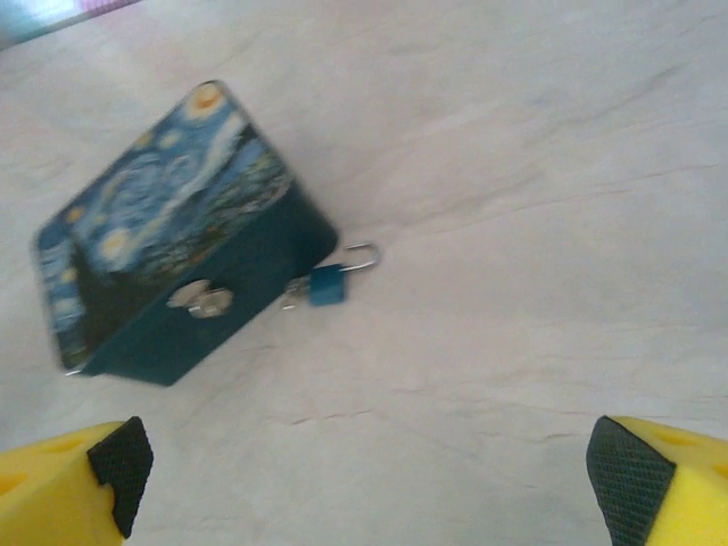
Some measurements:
The lateral shift required before the jaws line up with the silvery latch at (199,299) is 10 centimetres to the left.
The fingertips would draw even with the silvery latch at (199,299) after a forward move of 16 centimetres.
